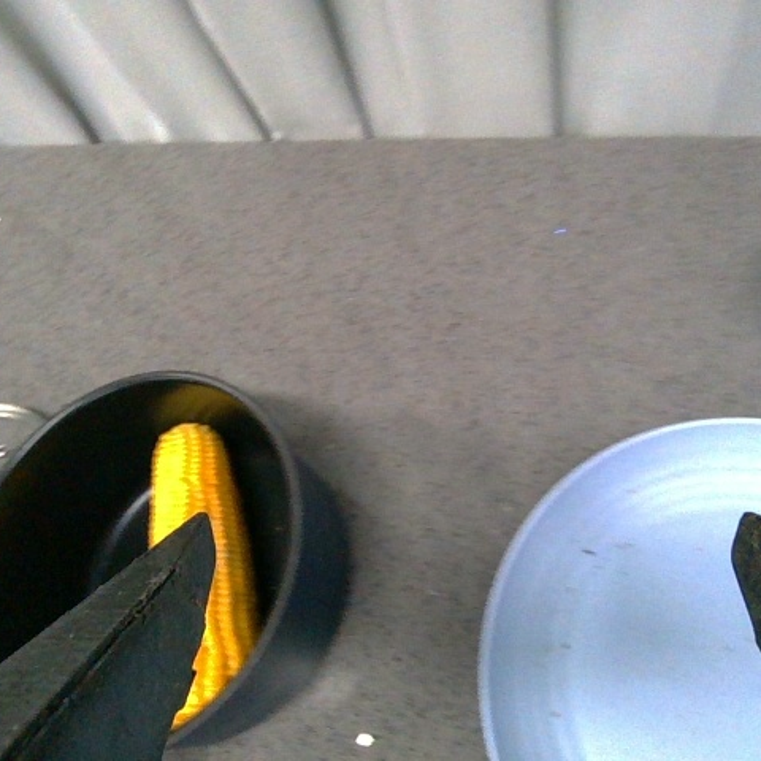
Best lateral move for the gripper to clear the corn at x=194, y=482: right.
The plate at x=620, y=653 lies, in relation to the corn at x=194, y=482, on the right side of it in the image.
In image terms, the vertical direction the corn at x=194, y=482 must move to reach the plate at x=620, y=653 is down.
